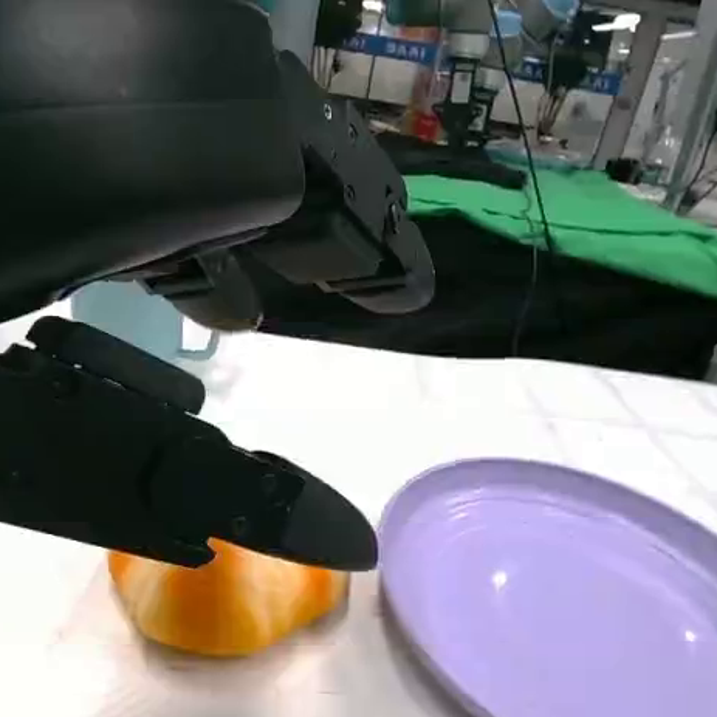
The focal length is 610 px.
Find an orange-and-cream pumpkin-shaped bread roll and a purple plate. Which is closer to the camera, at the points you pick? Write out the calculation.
Orange-and-cream pumpkin-shaped bread roll: at (236, 604), depth ≈ 23.7 cm
Purple plate: at (583, 615), depth ≈ 29.2 cm
Compare the depths: 23.7 < 29.2
Answer: orange-and-cream pumpkin-shaped bread roll
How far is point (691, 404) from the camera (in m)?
0.553
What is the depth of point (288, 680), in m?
0.241
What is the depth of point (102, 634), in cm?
24.9
